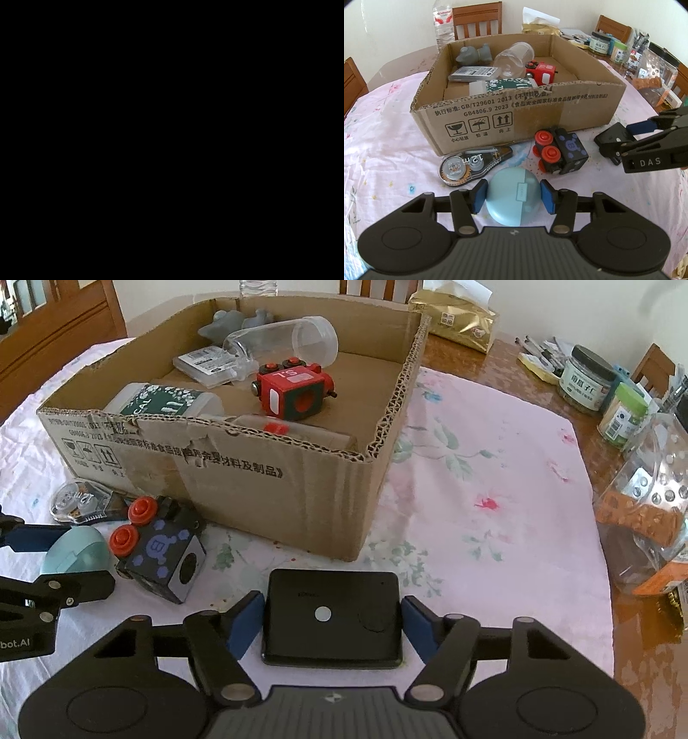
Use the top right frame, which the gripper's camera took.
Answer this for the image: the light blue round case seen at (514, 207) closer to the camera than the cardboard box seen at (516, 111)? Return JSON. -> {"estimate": true}
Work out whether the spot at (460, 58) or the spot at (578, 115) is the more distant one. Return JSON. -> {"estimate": "spot at (460, 58)"}
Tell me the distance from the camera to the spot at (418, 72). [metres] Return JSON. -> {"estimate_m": 0.346}
